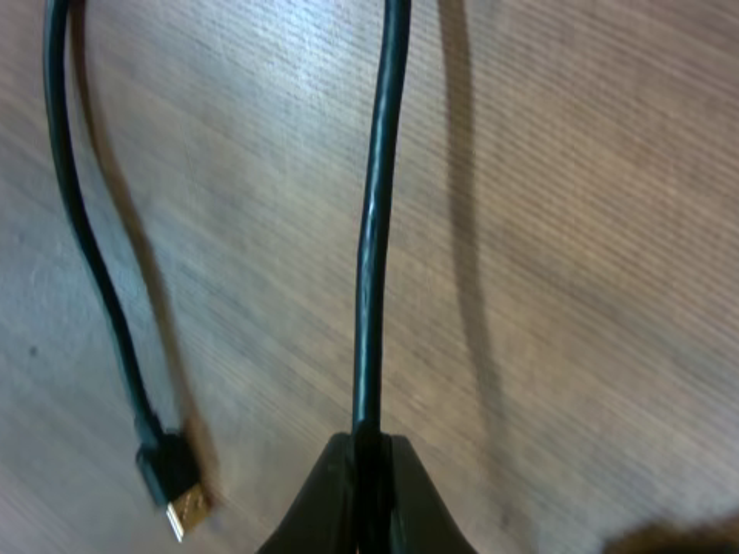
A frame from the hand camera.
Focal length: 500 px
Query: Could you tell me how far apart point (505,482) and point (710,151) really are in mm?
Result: Roughly 94 millimetres.
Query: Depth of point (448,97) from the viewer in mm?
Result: Roughly 121 millimetres.
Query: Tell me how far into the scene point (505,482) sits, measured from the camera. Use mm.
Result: Roughly 133 millimetres.
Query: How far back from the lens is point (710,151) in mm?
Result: Roughly 106 millimetres.
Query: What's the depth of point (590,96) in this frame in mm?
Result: Roughly 111 millimetres.
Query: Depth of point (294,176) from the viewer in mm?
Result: Roughly 138 millimetres.
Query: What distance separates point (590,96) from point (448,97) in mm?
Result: Roughly 32 millimetres.
